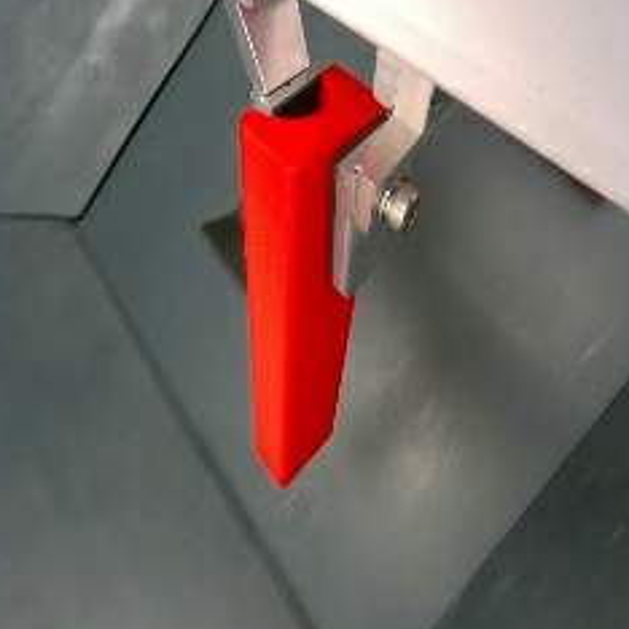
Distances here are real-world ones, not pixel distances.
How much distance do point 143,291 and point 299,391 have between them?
0.337 m

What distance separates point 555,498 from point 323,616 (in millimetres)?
193

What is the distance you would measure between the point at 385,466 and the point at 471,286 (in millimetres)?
133

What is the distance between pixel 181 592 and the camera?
1.091 feet

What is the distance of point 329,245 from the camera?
0.142m

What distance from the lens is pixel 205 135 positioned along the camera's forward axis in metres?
0.464

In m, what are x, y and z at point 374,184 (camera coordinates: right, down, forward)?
(0.016, -0.026, 0.111)

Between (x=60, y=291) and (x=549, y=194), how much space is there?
485 mm

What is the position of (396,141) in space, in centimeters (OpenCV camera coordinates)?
(2.2, -3.5, 11.5)

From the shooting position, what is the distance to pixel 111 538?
13.38 inches

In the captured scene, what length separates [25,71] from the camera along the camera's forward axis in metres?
0.454

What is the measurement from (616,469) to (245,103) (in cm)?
40.7

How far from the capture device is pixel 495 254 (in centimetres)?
34.6

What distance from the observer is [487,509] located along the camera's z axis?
321mm

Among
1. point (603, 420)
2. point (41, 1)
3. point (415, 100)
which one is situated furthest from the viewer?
point (41, 1)

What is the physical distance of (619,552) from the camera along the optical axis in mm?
250

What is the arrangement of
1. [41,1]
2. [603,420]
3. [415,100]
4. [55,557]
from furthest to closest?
[41,1]
[55,557]
[603,420]
[415,100]

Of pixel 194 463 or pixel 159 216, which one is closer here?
pixel 194 463

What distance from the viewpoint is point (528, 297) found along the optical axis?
33.4 centimetres

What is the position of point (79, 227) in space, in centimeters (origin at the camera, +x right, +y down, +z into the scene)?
(-29.1, -8.1, 50.8)

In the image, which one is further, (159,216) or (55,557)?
(159,216)

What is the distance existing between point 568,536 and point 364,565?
150mm

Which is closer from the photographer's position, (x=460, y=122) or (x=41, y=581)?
(x=41, y=581)
